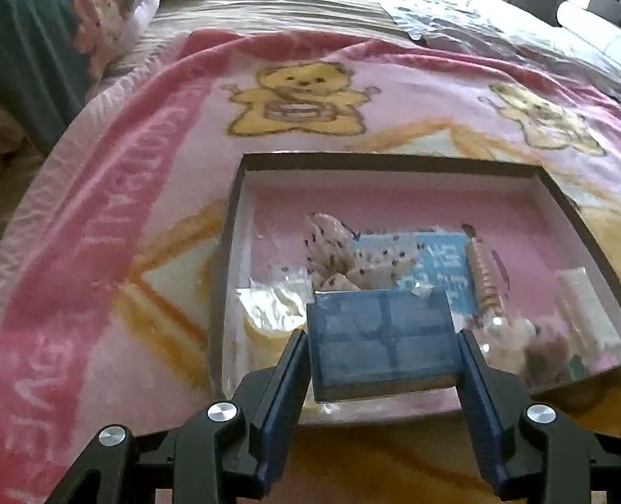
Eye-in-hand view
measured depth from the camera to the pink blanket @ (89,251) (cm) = 29.7
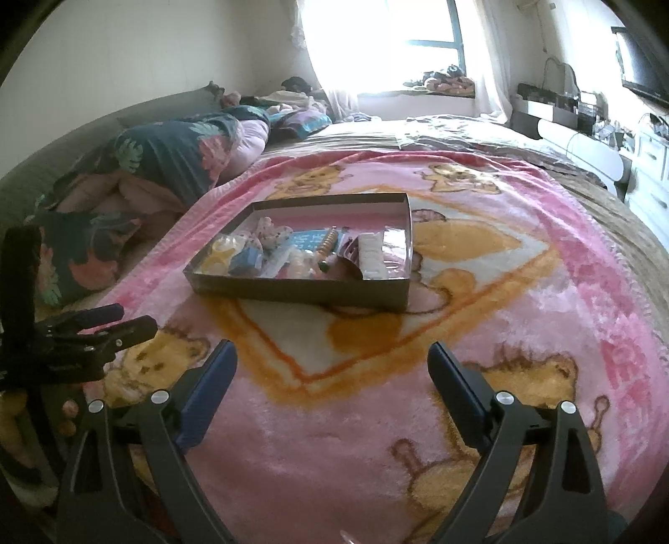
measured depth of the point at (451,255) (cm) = 31.8
